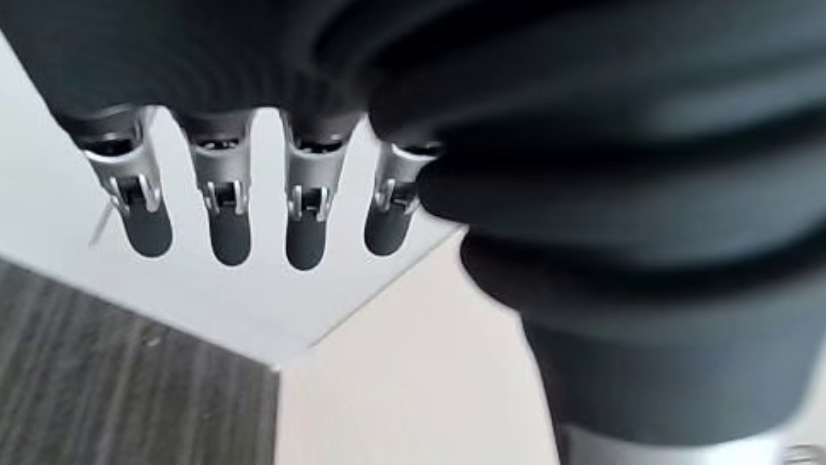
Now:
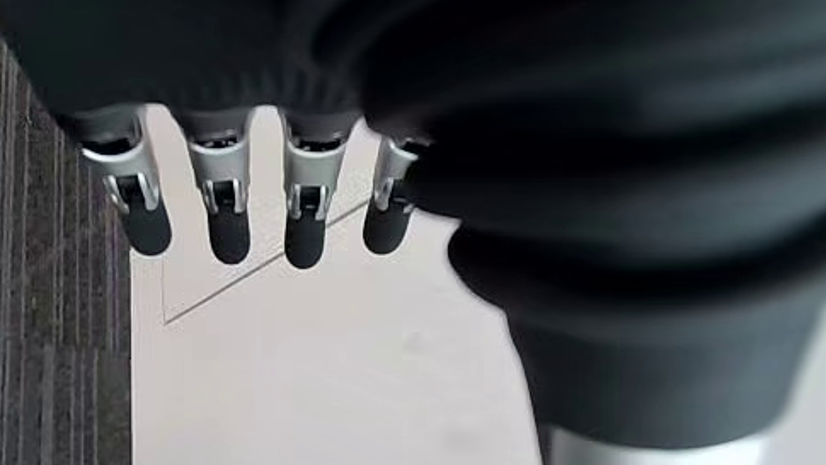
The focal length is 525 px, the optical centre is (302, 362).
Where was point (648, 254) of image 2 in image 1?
on the gripper
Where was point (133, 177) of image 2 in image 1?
on the gripper
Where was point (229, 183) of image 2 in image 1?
on the gripper
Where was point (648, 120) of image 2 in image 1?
on the gripper
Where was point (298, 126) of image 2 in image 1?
on the gripper
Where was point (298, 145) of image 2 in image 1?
on the gripper
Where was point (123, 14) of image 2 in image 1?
on the gripper
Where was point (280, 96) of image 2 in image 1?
on the gripper
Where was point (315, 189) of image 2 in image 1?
on the gripper
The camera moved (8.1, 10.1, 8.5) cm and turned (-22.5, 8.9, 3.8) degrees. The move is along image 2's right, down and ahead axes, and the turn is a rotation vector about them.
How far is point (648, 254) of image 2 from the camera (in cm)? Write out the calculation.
In image 1: it moves with the camera, so can't triangulate
Depth by eye ≈ 4.7 cm
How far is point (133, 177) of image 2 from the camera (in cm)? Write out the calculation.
In image 1: it moves with the camera, so can't triangulate
Depth by eye ≈ 13.6 cm
